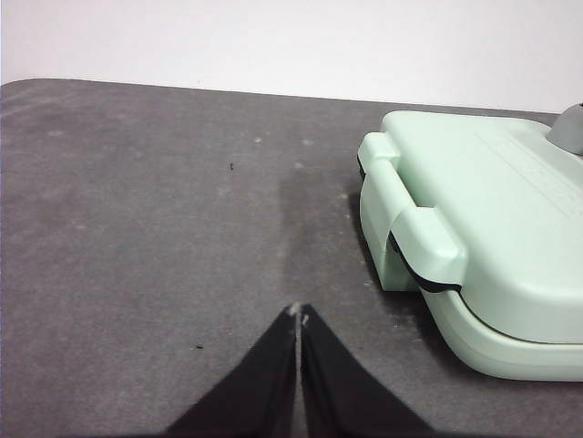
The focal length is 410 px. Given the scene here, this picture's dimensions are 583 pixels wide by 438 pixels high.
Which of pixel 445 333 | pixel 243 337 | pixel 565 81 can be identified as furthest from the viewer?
pixel 565 81

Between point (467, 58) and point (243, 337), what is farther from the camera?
point (467, 58)

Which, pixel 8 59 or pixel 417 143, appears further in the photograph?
pixel 8 59

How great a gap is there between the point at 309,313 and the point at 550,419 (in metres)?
0.201

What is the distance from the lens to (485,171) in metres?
0.290

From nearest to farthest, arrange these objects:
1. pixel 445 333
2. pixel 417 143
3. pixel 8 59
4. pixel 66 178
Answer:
pixel 445 333 → pixel 417 143 → pixel 66 178 → pixel 8 59

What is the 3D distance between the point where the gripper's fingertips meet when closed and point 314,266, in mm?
204

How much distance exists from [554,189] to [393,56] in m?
0.472

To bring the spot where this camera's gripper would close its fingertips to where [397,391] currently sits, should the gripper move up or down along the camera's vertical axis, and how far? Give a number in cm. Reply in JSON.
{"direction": "down", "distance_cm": 6.9}

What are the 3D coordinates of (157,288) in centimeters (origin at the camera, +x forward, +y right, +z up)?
(29.0, -9.9, -4.8)

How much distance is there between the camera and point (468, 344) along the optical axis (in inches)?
8.75

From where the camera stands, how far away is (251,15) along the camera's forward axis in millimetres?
626

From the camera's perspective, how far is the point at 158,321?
0.876 feet

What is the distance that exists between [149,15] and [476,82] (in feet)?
1.764

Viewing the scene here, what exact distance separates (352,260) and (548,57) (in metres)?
0.601

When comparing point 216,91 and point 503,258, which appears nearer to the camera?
point 503,258

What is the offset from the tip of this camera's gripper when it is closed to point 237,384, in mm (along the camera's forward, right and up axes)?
(-44, -13, -2)

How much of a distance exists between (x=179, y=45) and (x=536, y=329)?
62.1cm

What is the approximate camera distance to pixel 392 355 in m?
0.261

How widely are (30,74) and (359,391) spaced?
0.758 metres

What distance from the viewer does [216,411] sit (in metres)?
0.072

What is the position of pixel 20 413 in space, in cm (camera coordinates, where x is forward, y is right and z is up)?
(20.9, -14.1, -9.9)

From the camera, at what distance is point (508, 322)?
20.1cm

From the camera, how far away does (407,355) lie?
0.262 metres

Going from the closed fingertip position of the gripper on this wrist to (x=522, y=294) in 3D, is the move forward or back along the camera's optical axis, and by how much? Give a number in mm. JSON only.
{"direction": "forward", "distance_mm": 71}

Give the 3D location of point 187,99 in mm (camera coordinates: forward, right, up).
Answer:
(636, -170, 184)

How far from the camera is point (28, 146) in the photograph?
451mm
